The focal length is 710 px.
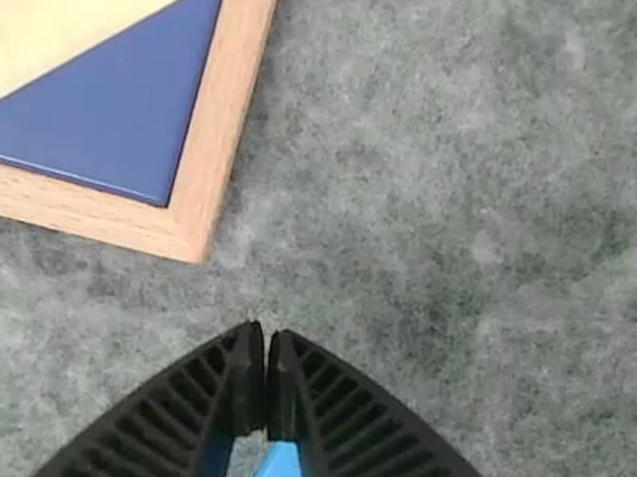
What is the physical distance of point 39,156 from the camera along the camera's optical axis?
0.142 m

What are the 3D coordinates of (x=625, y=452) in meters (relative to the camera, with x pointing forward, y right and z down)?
(0.164, 0.069, 0.048)

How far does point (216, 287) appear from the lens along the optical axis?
0.509 feet

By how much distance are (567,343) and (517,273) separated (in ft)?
0.064

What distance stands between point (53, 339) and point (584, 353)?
4.61 inches

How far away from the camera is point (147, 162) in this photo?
14.3cm

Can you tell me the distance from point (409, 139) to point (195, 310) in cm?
6.0

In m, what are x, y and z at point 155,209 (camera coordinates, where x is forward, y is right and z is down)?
(0.143, -0.033, -0.006)

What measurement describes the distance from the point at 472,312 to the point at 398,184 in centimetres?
3.3

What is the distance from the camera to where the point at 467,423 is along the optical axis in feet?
0.528

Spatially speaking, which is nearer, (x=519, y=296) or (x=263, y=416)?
(x=263, y=416)

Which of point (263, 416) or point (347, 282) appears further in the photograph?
point (347, 282)

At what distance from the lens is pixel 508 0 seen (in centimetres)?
15.6

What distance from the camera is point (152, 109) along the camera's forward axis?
5.61 inches

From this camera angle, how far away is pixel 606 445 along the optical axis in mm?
164

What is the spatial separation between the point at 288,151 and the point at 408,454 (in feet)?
0.255

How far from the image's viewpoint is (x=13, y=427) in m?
0.153

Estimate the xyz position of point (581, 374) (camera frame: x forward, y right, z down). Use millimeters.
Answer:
(162, 59, 31)

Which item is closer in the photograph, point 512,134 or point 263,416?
point 263,416

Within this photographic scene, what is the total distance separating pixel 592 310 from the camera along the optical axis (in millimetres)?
162

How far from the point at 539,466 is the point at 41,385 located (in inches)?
4.39
